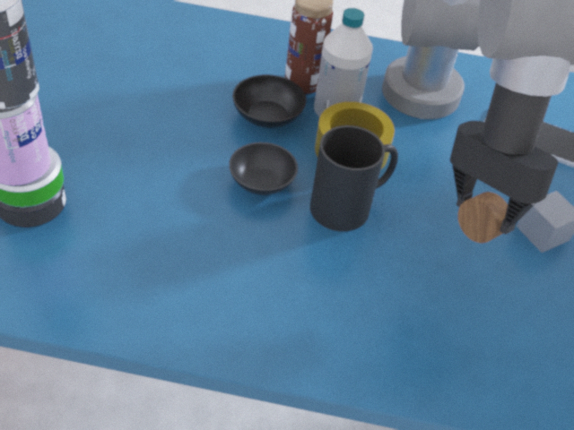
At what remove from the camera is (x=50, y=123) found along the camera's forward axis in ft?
3.369

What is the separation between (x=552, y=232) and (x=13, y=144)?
2.146 feet

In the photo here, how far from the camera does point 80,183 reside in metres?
0.955

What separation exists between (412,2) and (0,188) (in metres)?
0.600

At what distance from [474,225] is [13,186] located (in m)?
0.531

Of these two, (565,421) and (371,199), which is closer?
(565,421)

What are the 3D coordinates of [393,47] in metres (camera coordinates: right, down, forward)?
(0.180, -0.285, 1.230)

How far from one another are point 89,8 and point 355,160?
1.899ft

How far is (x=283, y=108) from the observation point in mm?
1088

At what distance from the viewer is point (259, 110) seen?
3.545 feet

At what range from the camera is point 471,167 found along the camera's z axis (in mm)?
773

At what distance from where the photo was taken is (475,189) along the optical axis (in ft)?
3.329

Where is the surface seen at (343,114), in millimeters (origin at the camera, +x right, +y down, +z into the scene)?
(80, -144, 1038)

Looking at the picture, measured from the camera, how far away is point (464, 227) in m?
0.818

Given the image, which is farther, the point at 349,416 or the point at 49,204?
the point at 49,204

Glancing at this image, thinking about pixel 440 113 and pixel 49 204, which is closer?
pixel 49 204

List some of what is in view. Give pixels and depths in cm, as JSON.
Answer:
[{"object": "cylinder", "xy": [482, 217], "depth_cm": 79.3}, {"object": "cube", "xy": [549, 222], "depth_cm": 91.5}]

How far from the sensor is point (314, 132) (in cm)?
106.5
